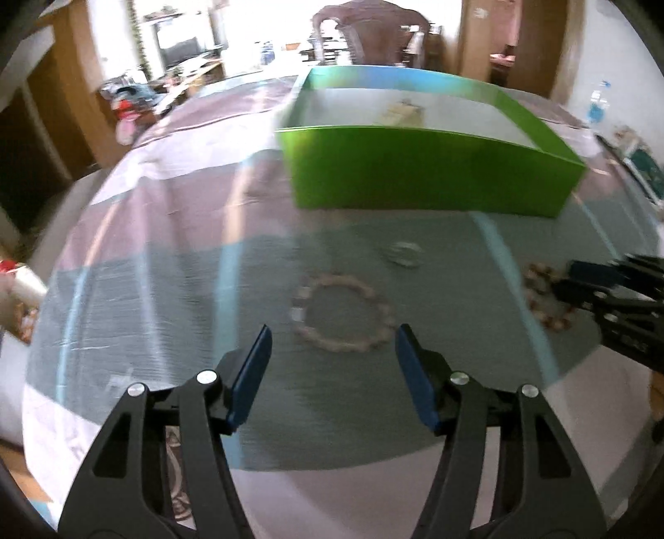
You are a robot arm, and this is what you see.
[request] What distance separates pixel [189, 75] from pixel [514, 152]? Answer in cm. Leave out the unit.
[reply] 434.8
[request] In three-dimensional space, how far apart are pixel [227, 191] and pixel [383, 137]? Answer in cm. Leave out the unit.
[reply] 15.4
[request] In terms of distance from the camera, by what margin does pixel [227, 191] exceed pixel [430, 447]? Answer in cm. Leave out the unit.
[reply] 12.1
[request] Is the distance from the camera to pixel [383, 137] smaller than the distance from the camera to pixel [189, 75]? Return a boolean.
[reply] true
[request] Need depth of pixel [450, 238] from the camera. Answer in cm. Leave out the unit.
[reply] 18.2
